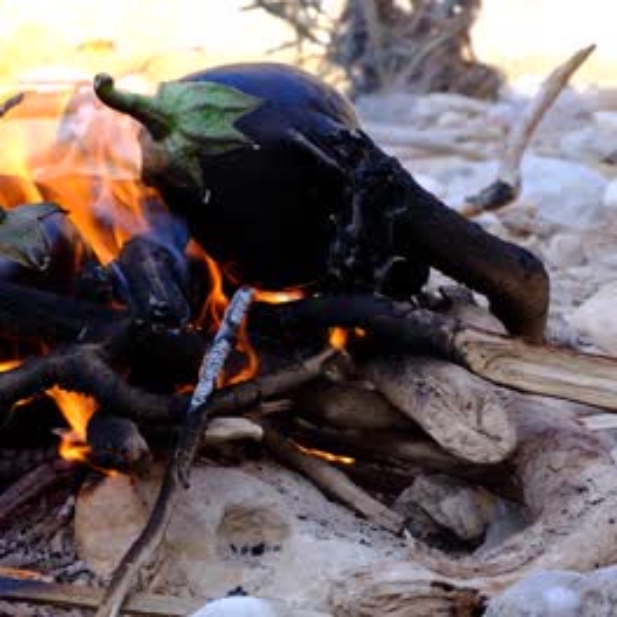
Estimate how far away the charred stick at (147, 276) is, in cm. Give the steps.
Edge pixels: (152, 237), (152, 324)
True span: about 14.4 cm
Span in pixels = 324 - 237 = 87 px
Focal length: about 1420 px
Distance from the camera = focal length * true span / span in pixels = 1420 * 14.4 / 87 = 235.0 cm
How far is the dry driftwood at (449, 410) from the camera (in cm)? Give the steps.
Edge pixels: (380, 358), (500, 462)
True span: about 24.3 cm
Span in pixels = sqrt((500 - 380)^2 + (462 - 358)^2) = 159 px
Distance from the camera = focal length * true span / span in pixels = 1420 * 24.3 / 159 = 217.0 cm
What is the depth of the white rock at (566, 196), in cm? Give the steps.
Edge pixels: (520, 194), (605, 210)
True span: about 31.4 cm
Span in pixels = sqrt((605 - 520)^2 + (210 - 194)^2) = 86 px
Distance from the camera = focal length * true span / span in pixels = 1420 * 31.4 / 86 = 518.5 cm
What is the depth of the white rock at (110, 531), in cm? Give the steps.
Edge pixels: (108, 475), (107, 577)
True span: about 15.8 cm
Span in pixels = sqrt((108 - 107)^2 + (577 - 475)^2) = 102 px
Distance from the camera = focal length * true span / span in pixels = 1420 * 15.8 / 102 = 220.0 cm
